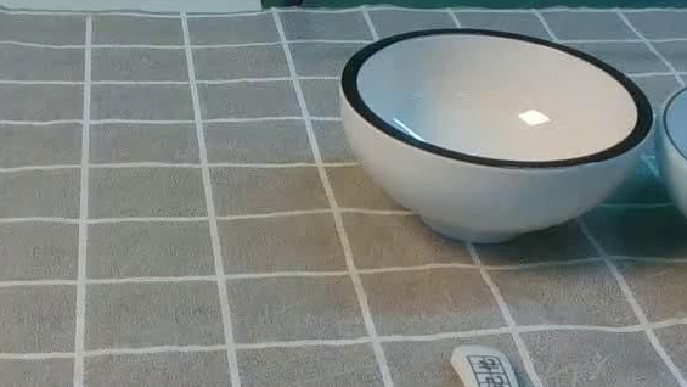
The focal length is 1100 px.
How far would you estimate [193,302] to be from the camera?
368 millimetres

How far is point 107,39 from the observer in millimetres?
541

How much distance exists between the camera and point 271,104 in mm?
497

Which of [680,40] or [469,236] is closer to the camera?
[469,236]

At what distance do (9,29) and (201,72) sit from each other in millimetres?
101

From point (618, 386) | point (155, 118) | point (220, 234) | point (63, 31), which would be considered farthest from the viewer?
point (63, 31)

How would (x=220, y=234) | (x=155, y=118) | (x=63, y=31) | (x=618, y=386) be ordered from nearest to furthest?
(x=618, y=386), (x=220, y=234), (x=155, y=118), (x=63, y=31)

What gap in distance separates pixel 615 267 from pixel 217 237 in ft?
0.485

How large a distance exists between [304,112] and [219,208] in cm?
9.0

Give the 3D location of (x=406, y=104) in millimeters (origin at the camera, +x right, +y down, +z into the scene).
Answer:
(25, -35, 437)

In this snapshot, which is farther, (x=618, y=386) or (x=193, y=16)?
(x=193, y=16)

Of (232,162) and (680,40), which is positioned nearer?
(232,162)

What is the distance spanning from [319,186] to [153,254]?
0.261ft

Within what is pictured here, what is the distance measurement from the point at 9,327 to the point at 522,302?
0.174 m

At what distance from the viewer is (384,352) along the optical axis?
0.354 meters

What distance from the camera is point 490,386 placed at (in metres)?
0.333

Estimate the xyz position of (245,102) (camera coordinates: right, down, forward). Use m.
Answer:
(-0.044, -0.040, 0.495)

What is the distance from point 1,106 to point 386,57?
169mm

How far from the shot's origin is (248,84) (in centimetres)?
51.2

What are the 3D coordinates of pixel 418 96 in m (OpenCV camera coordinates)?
(0.030, -0.038, 0.441)

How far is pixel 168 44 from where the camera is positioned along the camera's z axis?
541mm

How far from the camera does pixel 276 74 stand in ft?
1.713

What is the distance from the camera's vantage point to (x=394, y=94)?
1.423 feet
